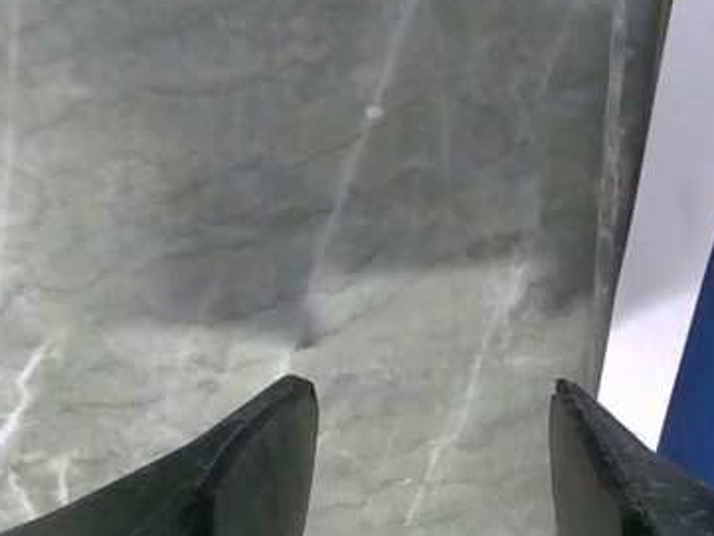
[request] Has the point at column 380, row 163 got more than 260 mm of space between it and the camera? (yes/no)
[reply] No.
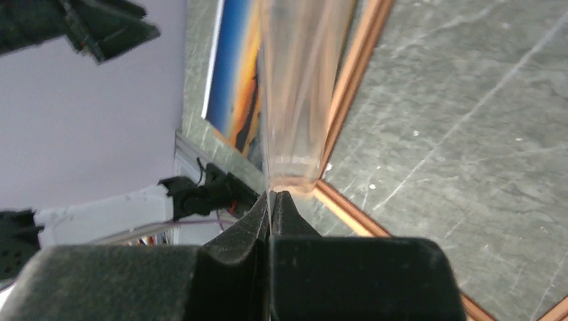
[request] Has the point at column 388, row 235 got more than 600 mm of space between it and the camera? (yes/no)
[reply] No.
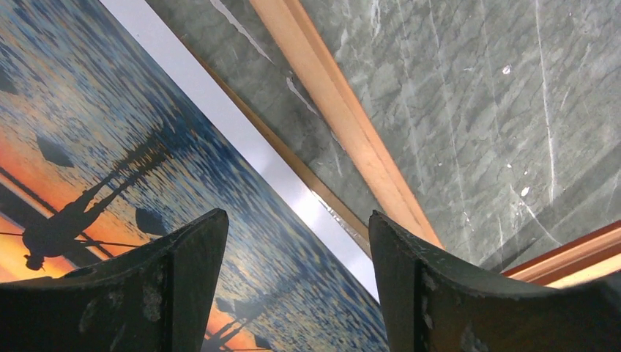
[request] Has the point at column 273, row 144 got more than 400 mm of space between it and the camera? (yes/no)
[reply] No.
